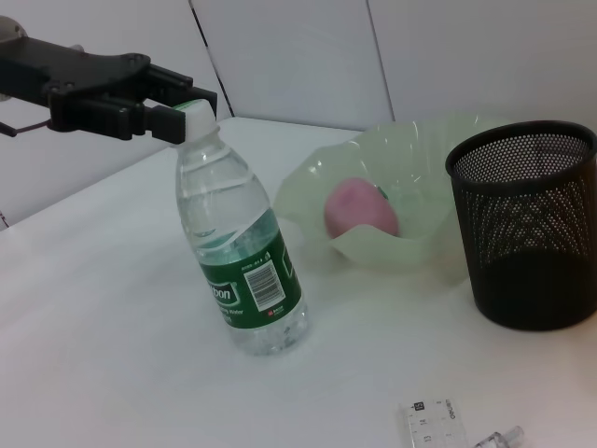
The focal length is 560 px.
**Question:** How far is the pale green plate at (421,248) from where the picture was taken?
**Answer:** I'd say 395 millimeters.

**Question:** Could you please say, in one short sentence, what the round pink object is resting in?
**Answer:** The round pink object is in the wavy-edged plate.

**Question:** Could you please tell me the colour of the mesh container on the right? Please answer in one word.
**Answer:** Black

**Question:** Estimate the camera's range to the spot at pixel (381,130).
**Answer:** Around 553 millimeters.

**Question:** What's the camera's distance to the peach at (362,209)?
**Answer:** Looks like 458 millimeters.

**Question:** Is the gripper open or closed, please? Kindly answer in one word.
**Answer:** Closed

